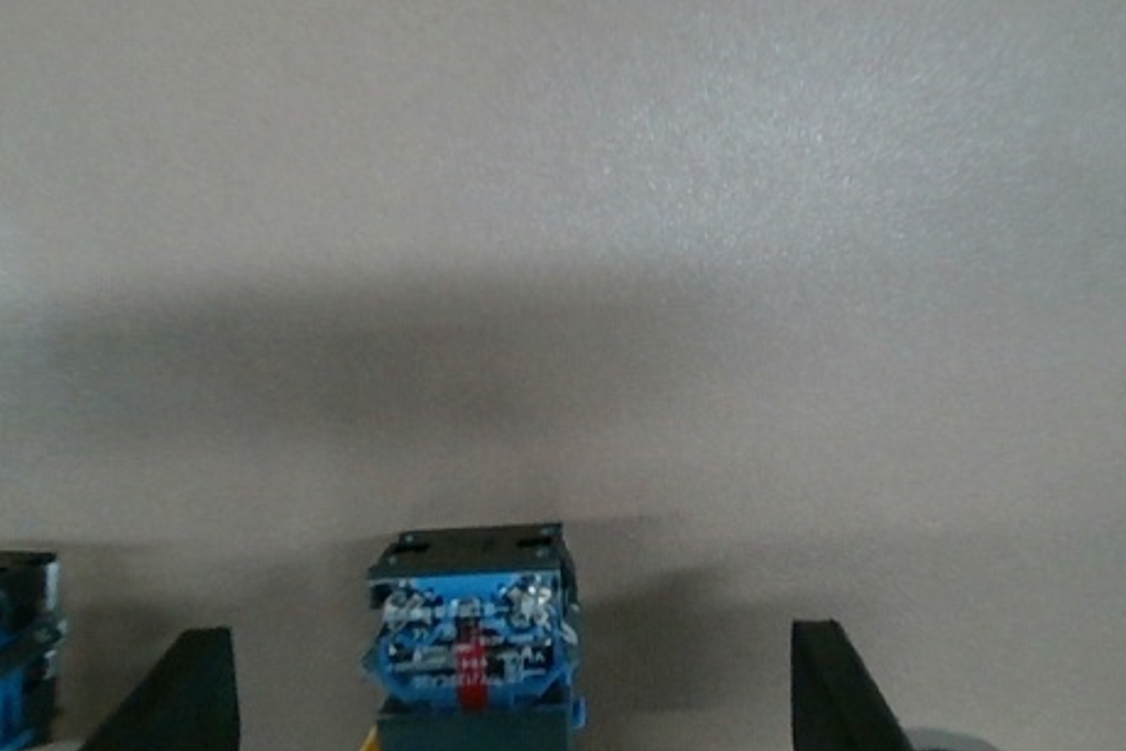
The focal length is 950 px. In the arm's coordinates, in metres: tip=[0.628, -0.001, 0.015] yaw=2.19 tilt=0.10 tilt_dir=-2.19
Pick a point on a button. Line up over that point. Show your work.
Button: pixel (480, 661)
Where the gripper would land: (513, 642)
Error right in the image ≈ -0.005 m
Error up in the image ≈ -0.004 m
Image right, in the arm's axes = (cos(yaw), sin(yaw)) = (cos(2.19), sin(2.19)) = (-0.580, 0.814)
Image up, in the arm's axes = (-sin(yaw), cos(yaw)) = (-0.814, -0.580)
Move = error right · image right + error up · image up = -0.005 · (-0.580, 0.814) + (-0.004) · (-0.814, -0.580) = (0.006, -0.002) m
Goal = tip + move = (0.628, -0.001) + (0.006, -0.002) = (0.634, -0.003) m
Length of the move = √(0.006² + (-0.002)²) = 0.006 m
Already lined up (within 0.02 m)? 0.006 < 0.02, so yes
